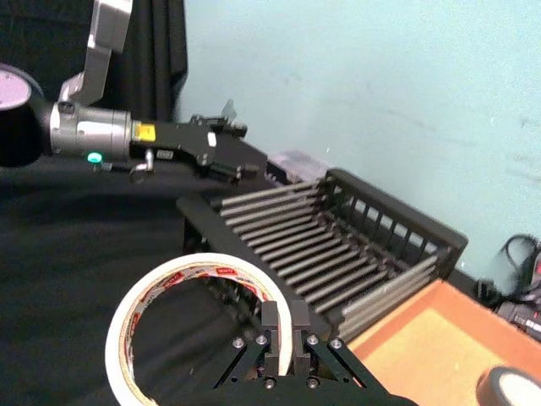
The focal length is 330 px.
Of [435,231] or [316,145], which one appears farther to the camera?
[316,145]

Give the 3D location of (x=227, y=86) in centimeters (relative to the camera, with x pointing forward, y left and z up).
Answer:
(86.9, 11.7, 31.8)

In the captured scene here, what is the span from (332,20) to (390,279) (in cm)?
44.9

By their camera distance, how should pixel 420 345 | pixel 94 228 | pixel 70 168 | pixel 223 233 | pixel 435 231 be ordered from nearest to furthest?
pixel 223 233 → pixel 420 345 → pixel 435 231 → pixel 94 228 → pixel 70 168

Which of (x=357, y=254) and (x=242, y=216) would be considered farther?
(x=357, y=254)

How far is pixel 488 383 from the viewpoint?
0.296m

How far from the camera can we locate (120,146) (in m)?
0.368

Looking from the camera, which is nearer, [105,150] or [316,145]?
[105,150]

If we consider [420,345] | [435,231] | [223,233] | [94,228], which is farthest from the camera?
[94,228]

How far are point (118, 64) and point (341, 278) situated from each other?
2.981ft

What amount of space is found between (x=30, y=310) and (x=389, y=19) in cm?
58.9

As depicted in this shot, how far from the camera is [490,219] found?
44.4 centimetres

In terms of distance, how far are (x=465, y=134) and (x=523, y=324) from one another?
0.799 ft

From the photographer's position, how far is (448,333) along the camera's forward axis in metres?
0.371

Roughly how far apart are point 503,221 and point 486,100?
158 millimetres

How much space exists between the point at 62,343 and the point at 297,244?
281 millimetres

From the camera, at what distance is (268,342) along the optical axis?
0.153m

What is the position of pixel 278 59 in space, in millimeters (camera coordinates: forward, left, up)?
(702, -13, 314)

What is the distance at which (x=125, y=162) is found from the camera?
393 millimetres

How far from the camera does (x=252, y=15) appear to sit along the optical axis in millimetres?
740

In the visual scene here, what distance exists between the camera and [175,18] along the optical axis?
0.951 m

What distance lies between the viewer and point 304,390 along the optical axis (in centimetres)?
11.6

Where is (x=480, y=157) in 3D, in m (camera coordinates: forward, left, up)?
(0.438, -0.276, 0.067)
